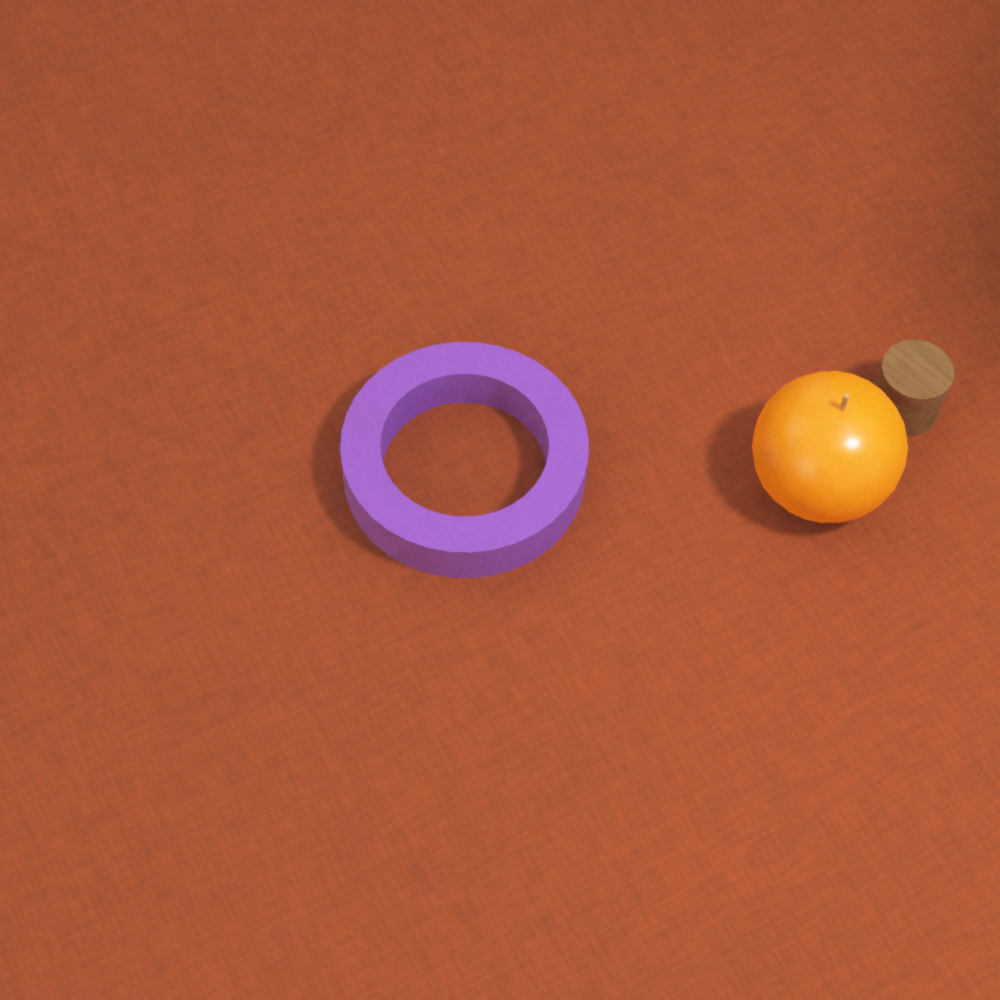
Query: Judging from the image, how far is the point at (935,420) from the cylinder seen at (916,382) (inches)? Leave out the unit.
Result: 1.3
Query: I'd like to know the distance between the point at (63,324) and the point at (666,207). I need it in inches. Leave out the unit.
Result: 12.0
Query: What is the depth value of the cylinder seen at (916,382) (inches)? Leave out the unit.
Result: 32.3
